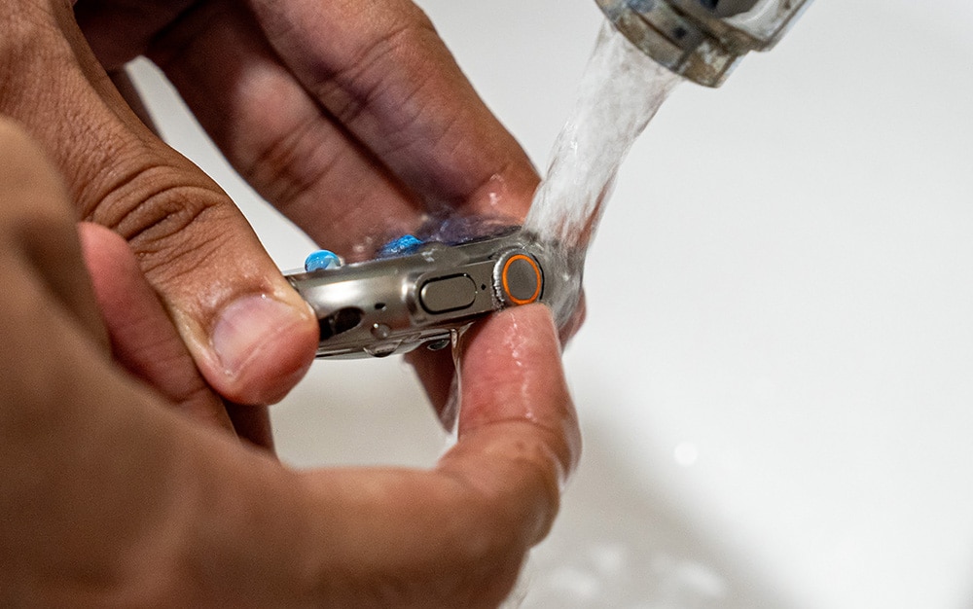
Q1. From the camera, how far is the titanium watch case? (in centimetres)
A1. 22.4 cm

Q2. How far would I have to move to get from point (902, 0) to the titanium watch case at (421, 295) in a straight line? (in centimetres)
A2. 13.0 cm

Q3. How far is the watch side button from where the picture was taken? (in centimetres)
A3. 22.8 cm

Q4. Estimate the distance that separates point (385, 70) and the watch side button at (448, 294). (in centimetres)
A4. 7.7 cm

